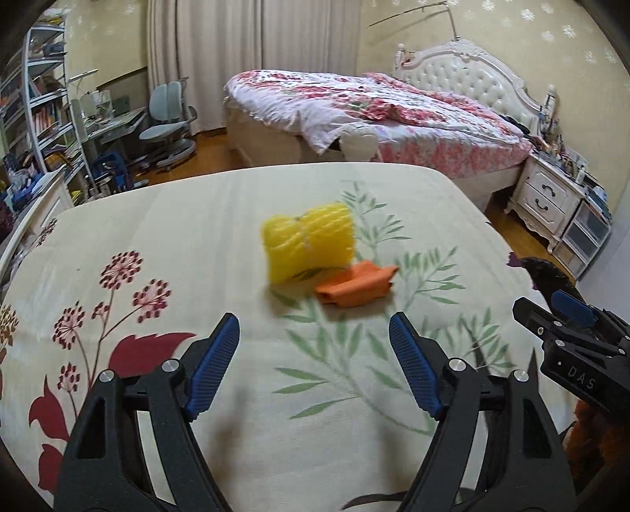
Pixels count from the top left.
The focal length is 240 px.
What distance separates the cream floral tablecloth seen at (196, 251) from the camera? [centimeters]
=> 20.4 cm
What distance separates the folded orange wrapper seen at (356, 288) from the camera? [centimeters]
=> 15.5 cm
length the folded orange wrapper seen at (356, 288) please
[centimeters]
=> 6.0 cm
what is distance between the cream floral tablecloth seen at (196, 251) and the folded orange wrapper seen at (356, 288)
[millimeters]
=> 146 mm
